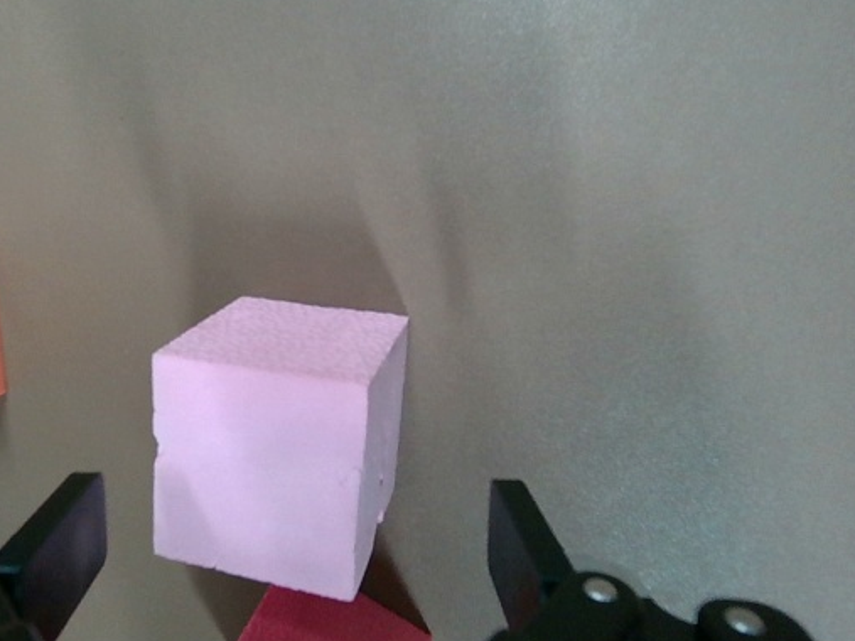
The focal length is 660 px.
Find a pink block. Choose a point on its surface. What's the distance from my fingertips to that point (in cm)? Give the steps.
Where the fingertips would meet: pixel (298, 512), depth ≈ 16.4 cm
Pink block: pixel (279, 393), depth ≈ 16.5 cm
Forward = object depth − fingertip depth = 16.5 − 16.4 = 0.1 cm
Right of the fingertips ≈ -0.5 cm
Down from the fingertips ≈ -3.0 cm
Distance = √(forward² + right² + down²) = √(0.1² + (-0.5)² + (-3.0)²) = 3.0 cm
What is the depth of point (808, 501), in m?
0.19
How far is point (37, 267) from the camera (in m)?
0.25
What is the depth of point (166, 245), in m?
0.23
